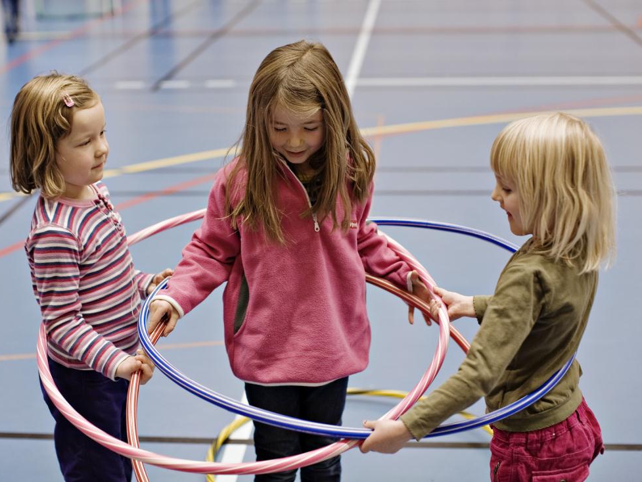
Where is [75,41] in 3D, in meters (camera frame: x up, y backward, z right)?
(2.60, -10.88, -3.21)

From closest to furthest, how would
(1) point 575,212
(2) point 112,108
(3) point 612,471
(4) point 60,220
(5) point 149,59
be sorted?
(1) point 575,212
(4) point 60,220
(3) point 612,471
(2) point 112,108
(5) point 149,59

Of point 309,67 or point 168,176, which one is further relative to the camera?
point 168,176

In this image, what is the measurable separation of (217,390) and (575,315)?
1945mm

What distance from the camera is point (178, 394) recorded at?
141 inches

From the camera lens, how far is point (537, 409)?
2.13m

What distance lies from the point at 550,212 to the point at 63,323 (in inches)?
52.0

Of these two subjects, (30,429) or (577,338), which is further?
(30,429)

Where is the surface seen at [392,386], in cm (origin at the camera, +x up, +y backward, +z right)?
(-63, -359, 31)

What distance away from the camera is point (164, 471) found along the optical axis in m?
3.14

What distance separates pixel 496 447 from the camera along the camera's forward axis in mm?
2218

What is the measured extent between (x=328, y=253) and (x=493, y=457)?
0.72 metres

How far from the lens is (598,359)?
12.2 ft

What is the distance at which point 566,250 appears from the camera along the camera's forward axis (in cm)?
194

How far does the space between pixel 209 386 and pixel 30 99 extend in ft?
5.54

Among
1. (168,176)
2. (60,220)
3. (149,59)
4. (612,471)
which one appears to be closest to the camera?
(60,220)

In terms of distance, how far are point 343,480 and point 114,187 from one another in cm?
353

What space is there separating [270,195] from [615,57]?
25.8 ft

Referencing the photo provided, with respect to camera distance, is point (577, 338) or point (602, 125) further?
point (602, 125)

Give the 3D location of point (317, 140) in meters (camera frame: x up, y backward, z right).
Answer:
(0.27, -2.22, -0.01)

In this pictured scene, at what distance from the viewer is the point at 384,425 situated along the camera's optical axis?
199 centimetres

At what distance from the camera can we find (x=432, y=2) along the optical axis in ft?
44.7

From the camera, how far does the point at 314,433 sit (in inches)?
79.7
